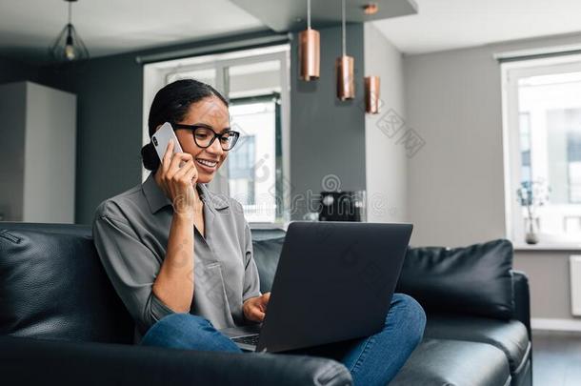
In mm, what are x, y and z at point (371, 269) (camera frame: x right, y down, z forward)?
(164, 153, 1169)

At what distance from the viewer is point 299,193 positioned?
463 centimetres

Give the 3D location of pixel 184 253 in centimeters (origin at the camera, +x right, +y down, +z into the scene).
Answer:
(-23, 13, 124)

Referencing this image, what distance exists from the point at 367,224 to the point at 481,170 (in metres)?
4.21

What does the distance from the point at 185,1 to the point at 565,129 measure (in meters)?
3.35

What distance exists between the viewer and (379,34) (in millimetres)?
4727

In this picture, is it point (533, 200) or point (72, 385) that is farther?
point (533, 200)

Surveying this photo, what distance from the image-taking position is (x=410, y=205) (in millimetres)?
5285

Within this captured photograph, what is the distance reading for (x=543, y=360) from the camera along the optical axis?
11.7 feet

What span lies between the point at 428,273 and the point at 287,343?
1.60m

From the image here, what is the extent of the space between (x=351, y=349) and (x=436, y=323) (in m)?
1.10

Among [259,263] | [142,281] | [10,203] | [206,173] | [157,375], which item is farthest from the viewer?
[10,203]

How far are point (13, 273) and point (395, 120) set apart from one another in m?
4.21

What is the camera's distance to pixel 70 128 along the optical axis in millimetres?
5711

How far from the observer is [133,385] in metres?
0.92

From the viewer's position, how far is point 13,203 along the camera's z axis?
5.25 meters

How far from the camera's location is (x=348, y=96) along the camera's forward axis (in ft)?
11.4

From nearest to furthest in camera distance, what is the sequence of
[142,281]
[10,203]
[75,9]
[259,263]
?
[142,281], [259,263], [75,9], [10,203]

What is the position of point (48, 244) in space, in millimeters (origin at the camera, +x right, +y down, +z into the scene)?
(-530, 112, 1270)

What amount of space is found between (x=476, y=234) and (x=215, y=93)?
401 centimetres

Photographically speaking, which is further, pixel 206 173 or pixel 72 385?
pixel 206 173

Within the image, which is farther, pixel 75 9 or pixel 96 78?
pixel 96 78

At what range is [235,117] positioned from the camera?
17.8 ft
